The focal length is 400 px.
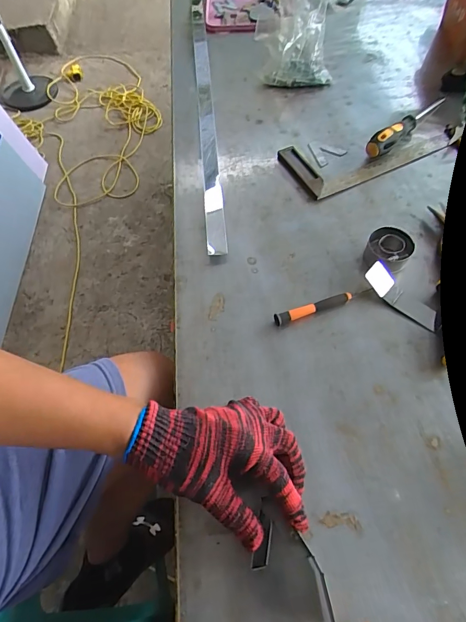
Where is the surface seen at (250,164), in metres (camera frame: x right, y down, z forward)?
(0.027, -0.227, 0.613)

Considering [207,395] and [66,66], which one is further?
[66,66]

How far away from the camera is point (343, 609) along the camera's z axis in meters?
0.329

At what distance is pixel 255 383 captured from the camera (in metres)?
0.433

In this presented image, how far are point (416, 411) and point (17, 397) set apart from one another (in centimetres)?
37.1

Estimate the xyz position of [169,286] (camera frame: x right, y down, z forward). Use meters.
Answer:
(-0.234, -0.091, 1.442)

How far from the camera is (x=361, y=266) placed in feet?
1.664

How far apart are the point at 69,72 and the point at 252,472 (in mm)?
2408

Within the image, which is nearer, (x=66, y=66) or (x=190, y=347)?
(x=190, y=347)

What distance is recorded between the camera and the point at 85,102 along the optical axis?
6.588 ft

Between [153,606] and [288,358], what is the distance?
0.656 meters

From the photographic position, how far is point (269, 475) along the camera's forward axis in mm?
330

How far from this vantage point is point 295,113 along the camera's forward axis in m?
0.673

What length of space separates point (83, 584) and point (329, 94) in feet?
3.032

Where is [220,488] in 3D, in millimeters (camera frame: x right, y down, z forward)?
(-11, 150, 334)

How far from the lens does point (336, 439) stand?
40.1 centimetres

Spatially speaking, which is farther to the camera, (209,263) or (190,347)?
(209,263)

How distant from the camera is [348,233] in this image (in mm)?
535

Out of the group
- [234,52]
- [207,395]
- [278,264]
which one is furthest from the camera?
[234,52]

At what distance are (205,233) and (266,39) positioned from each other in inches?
16.15

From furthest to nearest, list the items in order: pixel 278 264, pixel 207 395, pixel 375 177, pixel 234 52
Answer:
1. pixel 234 52
2. pixel 375 177
3. pixel 278 264
4. pixel 207 395

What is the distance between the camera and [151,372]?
479mm
